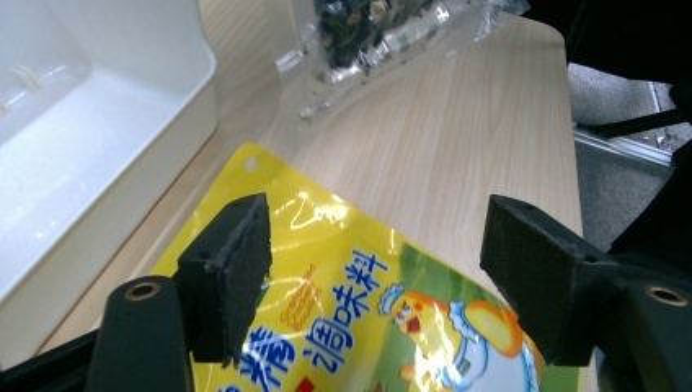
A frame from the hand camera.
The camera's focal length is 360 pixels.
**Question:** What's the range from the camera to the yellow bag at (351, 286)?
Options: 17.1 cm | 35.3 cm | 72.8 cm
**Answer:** 17.1 cm

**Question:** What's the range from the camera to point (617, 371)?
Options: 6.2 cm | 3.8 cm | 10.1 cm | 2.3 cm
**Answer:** 6.2 cm

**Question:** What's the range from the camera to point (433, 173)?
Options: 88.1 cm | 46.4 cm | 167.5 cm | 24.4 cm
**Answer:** 24.4 cm

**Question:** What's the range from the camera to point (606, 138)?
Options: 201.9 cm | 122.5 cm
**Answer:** 122.5 cm

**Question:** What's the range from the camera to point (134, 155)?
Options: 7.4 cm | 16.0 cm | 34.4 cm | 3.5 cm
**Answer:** 16.0 cm

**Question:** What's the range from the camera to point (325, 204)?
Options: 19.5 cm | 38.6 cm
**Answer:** 19.5 cm

